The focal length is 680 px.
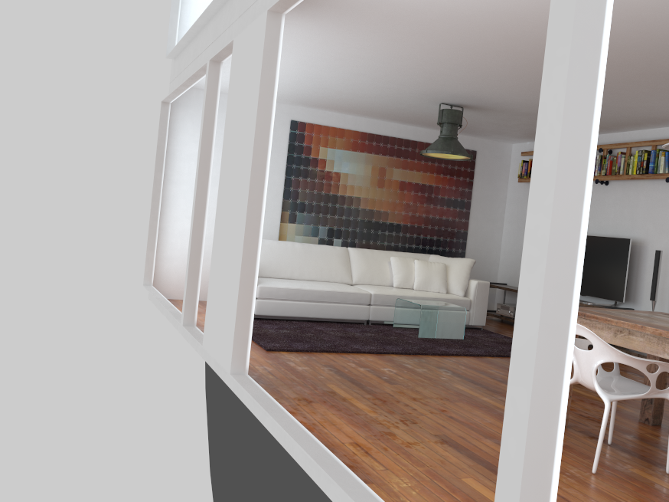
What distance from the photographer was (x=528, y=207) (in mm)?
1583

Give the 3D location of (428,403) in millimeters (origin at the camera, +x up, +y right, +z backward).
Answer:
(-986, 607, -4409)

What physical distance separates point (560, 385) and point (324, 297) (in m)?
5.74

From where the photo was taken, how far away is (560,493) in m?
3.05

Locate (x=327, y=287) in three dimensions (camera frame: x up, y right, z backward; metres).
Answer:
(-0.39, -0.07, -7.35)

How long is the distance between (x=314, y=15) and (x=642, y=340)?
295 centimetres

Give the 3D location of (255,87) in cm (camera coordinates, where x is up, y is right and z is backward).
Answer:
(95, -46, -394)

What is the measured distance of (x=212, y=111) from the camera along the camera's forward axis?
532cm

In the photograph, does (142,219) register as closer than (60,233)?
No

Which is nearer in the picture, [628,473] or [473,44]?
[628,473]

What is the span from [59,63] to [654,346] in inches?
300

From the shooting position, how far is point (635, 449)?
3862 millimetres

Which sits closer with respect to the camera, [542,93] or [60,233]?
[542,93]

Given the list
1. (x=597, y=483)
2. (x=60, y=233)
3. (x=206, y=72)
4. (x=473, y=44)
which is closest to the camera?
(x=597, y=483)

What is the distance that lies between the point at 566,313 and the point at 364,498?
114cm

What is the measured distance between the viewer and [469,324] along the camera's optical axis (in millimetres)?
8001

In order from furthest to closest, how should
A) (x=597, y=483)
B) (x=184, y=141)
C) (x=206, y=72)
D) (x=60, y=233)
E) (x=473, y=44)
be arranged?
(x=60, y=233), (x=184, y=141), (x=206, y=72), (x=473, y=44), (x=597, y=483)

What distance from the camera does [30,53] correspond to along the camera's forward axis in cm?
816

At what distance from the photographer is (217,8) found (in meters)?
5.55

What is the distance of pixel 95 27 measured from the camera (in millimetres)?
8583

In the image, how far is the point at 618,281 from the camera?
7503 mm

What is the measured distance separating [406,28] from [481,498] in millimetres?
3198

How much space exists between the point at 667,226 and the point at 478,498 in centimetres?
536
